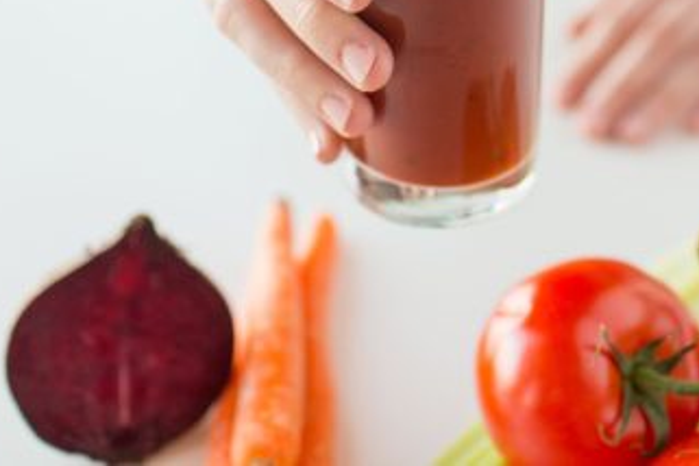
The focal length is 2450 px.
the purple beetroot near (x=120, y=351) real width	6.2 cm
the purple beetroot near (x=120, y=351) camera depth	66.5 cm
